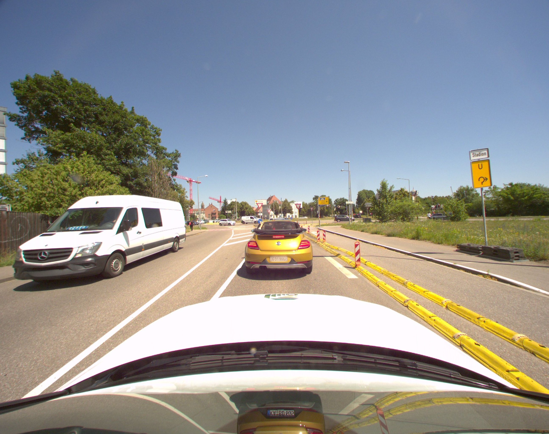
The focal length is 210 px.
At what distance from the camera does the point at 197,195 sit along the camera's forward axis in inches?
1523

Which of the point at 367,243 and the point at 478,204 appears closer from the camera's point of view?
the point at 367,243

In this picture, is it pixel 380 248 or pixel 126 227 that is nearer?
pixel 126 227

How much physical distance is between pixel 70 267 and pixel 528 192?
71.4 meters

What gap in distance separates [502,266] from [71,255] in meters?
11.5

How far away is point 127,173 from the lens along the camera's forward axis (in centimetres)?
1952

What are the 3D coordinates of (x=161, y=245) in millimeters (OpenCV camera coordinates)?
(-4897, 1217, 8603)

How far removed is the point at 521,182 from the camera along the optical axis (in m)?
49.3

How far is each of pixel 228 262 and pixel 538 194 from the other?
71959 mm

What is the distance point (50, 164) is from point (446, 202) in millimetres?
42017

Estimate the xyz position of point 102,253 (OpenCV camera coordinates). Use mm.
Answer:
(-4869, 1024, 5692)

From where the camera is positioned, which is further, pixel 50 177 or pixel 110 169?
pixel 110 169

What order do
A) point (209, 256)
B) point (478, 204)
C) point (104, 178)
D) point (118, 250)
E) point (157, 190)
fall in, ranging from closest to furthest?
point (118, 250) → point (209, 256) → point (104, 178) → point (157, 190) → point (478, 204)

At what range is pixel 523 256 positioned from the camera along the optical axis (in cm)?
621

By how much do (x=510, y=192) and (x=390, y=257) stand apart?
62323 mm

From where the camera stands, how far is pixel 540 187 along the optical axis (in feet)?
157

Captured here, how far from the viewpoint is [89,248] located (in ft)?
18.6

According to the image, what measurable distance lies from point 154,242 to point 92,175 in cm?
1170

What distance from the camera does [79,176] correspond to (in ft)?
46.0

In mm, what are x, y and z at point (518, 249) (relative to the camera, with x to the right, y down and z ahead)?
(7056, 989, 6030)

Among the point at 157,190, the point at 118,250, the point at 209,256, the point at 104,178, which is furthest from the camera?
the point at 157,190

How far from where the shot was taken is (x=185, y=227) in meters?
11.6

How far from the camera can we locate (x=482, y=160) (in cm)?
679
